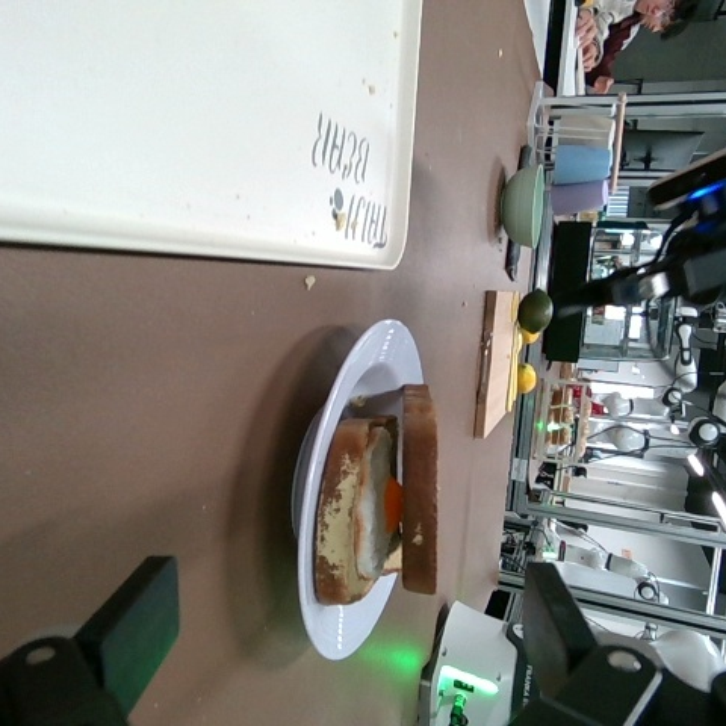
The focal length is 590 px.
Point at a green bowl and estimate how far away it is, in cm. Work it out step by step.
Pixel: (524, 192)
Endpoints: (522, 170), (522, 244)
Span in pixels = 244 - 170 = 74 px
Physical span: about 11.6 cm
Depth = focal length * physical span / span in pixels = 590 * 11.6 / 74 = 92.5 cm
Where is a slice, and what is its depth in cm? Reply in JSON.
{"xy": [419, 424], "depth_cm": 32.2}
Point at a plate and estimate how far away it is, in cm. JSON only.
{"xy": [381, 362], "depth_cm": 39.7}
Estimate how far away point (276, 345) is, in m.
0.315
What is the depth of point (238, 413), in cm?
28.8
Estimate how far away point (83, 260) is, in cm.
19.0
